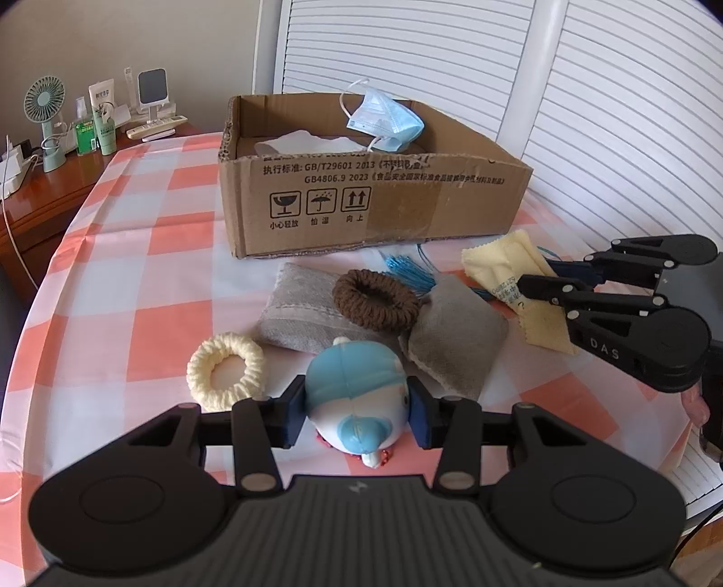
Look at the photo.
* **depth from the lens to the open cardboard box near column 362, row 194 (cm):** 22.2
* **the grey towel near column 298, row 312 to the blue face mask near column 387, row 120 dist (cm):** 30.0
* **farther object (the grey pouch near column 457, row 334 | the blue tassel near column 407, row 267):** blue tassel
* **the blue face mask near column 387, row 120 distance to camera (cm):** 36.8
